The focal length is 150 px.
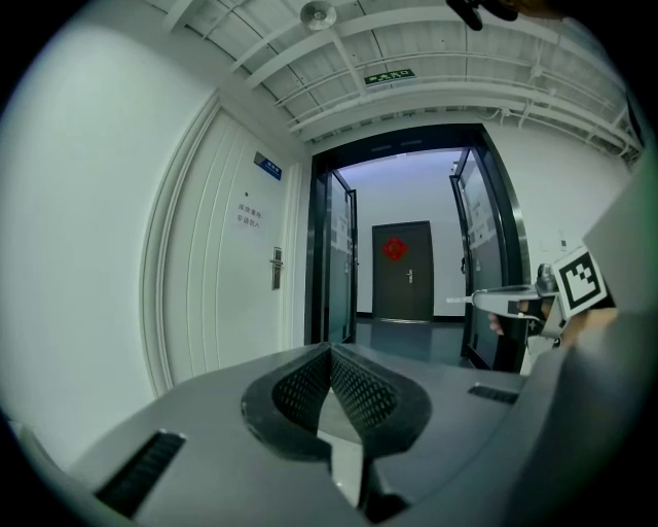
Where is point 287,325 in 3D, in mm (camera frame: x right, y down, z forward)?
(-335, 504, 1193)

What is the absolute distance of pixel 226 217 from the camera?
2.725ft

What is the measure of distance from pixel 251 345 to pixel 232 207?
921mm

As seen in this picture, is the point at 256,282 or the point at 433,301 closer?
the point at 256,282

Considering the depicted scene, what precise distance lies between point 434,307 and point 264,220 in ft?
12.35

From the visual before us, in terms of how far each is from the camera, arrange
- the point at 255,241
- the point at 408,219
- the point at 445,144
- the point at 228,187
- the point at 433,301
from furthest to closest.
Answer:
the point at 408,219
the point at 433,301
the point at 445,144
the point at 255,241
the point at 228,187

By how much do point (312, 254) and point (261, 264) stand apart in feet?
1.79

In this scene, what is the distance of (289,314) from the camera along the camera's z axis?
122.2 cm

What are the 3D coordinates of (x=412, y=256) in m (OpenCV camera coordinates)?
(2.024, -0.173, 3.451)

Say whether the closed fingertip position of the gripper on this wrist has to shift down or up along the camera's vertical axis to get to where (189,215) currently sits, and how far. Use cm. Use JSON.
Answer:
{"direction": "up", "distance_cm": 30.7}

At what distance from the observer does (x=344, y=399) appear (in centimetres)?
7.8

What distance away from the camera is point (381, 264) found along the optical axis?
3.73 meters

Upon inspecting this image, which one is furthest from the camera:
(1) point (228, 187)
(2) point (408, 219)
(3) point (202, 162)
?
(2) point (408, 219)

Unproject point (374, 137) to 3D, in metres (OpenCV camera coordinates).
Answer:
(0.510, -1.398, 1.392)

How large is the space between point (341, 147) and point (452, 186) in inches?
60.77

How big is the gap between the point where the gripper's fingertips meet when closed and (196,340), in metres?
0.93

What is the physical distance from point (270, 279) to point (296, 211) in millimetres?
657

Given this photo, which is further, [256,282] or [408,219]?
[408,219]

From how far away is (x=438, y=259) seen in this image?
3194 millimetres

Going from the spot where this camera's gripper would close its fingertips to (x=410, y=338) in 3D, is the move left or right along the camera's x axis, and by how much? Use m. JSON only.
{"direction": "right", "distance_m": 1.461}

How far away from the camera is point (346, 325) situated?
73.68 inches

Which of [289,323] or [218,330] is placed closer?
[218,330]

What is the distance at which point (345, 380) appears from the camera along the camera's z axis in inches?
3.15

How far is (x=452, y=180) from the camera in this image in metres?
1.59

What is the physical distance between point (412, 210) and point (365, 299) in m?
2.58

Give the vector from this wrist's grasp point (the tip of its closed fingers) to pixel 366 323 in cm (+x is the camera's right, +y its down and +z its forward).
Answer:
(85.6, 130.4, 322.6)

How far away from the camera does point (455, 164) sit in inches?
124.24
